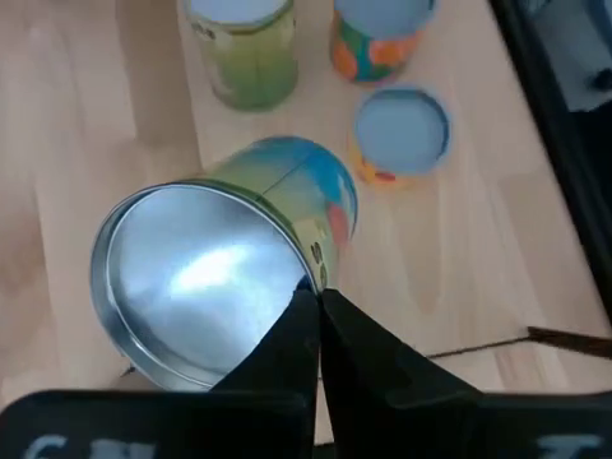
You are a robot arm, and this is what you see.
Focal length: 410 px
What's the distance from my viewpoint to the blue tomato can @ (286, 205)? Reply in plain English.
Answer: The blue tomato can @ (286, 205) sits about 11.1 cm away.
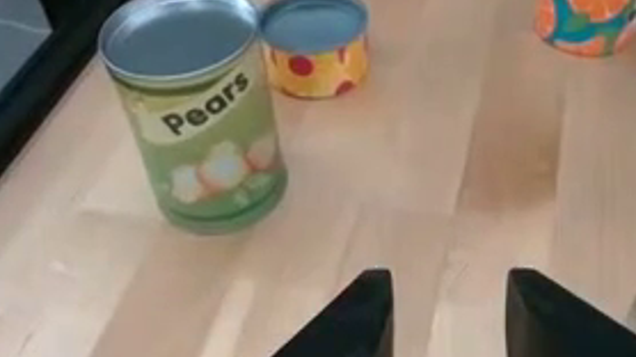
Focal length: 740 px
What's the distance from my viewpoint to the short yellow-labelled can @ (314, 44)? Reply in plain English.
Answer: The short yellow-labelled can @ (314, 44) sits about 40.8 cm away.
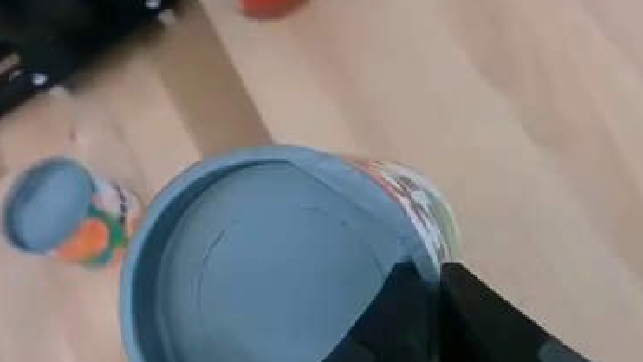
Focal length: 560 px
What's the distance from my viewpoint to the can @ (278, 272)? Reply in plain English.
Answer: The can @ (278, 272) sits about 12.2 cm away.
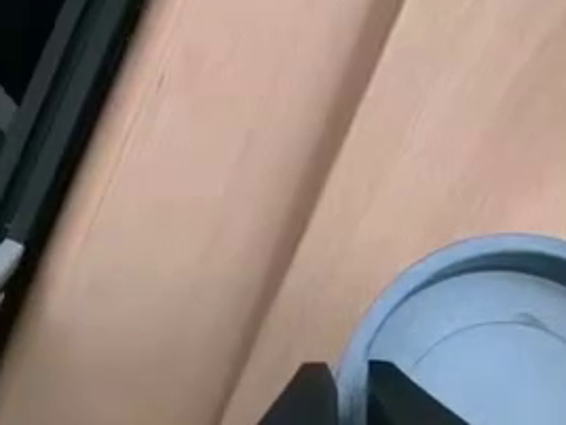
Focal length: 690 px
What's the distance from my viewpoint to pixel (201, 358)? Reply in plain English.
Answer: Pixel (201, 358) sits about 22.8 cm away.
